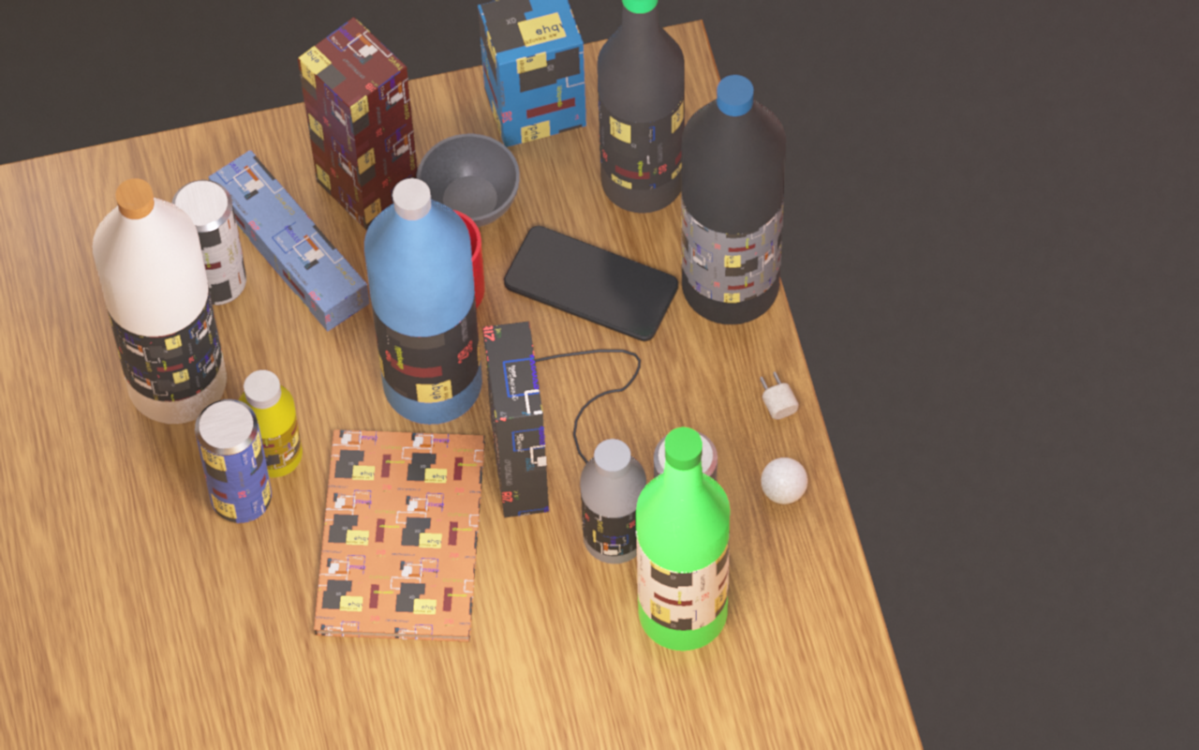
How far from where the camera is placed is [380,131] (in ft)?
11.16

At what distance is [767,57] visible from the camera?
183.13 inches

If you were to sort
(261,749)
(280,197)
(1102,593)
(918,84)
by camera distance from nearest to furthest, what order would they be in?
(261,749), (280,197), (1102,593), (918,84)

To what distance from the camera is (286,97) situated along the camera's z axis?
4.64 metres

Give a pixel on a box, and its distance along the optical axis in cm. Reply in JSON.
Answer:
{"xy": [358, 120], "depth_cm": 336.0}

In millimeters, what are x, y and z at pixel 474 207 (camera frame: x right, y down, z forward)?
(-113, -151, 3517)

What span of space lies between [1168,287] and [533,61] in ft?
4.19

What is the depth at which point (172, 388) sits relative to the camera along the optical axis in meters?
3.36

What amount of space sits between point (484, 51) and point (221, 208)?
30.1 cm

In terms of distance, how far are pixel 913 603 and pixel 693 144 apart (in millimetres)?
1161

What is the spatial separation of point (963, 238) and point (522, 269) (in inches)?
45.52

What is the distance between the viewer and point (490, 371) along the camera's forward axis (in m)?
3.23

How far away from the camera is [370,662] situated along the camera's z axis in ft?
10.84

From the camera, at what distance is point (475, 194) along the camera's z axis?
352.4 centimetres

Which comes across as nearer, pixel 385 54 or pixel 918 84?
pixel 385 54

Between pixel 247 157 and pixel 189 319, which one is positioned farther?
pixel 247 157

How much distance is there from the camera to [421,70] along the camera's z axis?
15.259 feet

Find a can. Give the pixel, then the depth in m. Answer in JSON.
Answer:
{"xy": [233, 460], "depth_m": 3.266}

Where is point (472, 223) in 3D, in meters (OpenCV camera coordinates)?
(-0.111, -0.133, 3.419)
